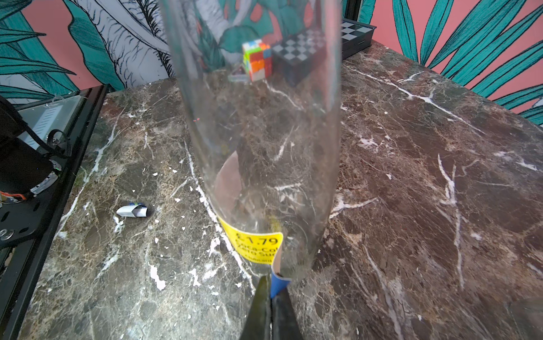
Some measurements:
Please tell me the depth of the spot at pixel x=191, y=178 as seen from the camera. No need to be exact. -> I'd estimate 29 cm.
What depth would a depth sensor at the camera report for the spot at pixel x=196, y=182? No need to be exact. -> 28 cm, roughly.
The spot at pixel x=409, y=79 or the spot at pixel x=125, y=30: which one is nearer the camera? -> The nearer one is the spot at pixel x=409, y=79.
